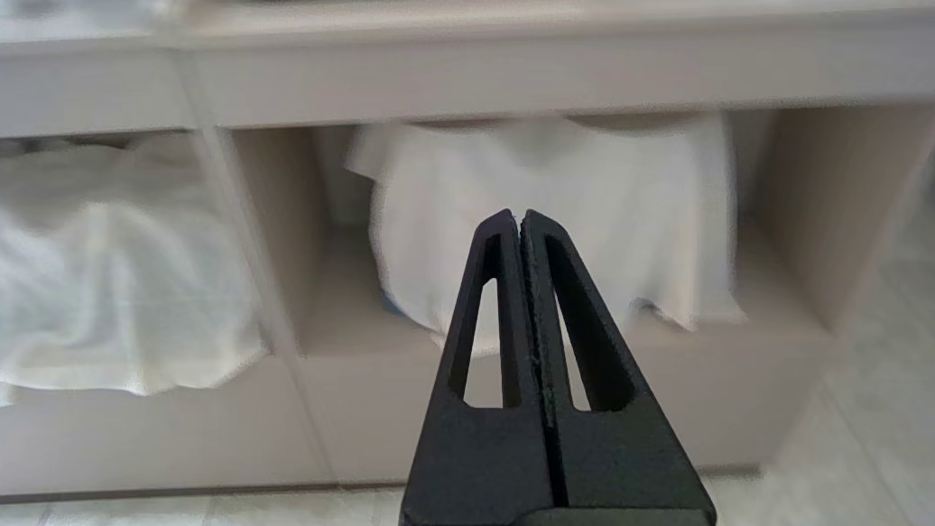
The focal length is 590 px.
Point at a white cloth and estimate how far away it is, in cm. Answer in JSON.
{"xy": [73, 289], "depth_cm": 87.8}
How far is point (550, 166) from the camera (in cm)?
79.6
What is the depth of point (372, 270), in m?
1.02
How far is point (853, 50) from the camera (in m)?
0.60
